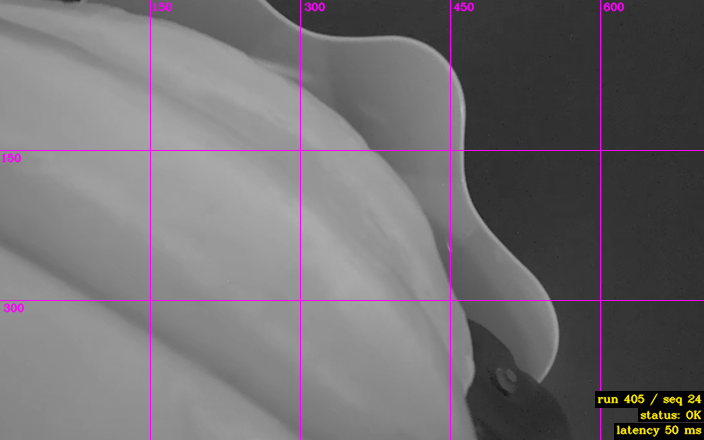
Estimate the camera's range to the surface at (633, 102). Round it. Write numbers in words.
twenty-six centimetres
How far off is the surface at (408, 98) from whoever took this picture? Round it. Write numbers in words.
sixteen centimetres
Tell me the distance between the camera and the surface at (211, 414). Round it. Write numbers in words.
five centimetres
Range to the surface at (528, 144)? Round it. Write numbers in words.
twenty-four centimetres
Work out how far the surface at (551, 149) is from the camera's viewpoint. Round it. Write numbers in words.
twenty-five centimetres
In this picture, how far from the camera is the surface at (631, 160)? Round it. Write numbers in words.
twenty-six centimetres
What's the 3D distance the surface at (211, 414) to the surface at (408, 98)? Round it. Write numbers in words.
thirteen centimetres
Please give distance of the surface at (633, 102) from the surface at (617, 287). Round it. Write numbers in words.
ten centimetres
